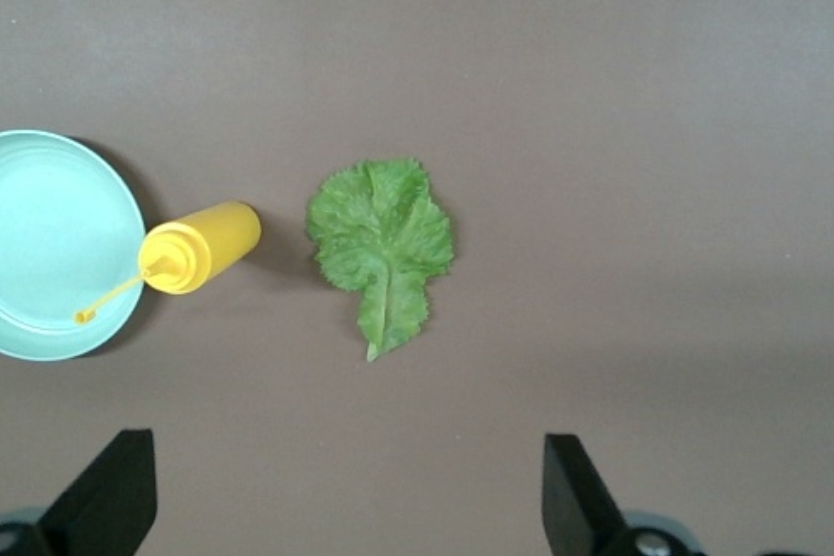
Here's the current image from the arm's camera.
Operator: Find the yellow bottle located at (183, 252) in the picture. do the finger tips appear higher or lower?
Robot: lower
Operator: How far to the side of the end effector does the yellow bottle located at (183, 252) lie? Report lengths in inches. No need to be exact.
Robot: left: 5 inches
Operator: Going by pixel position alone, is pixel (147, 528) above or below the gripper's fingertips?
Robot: below
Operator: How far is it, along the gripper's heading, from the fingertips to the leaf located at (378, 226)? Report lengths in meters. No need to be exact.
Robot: 0.38 meters
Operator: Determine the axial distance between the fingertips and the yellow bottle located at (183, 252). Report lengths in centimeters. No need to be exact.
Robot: 26 centimeters
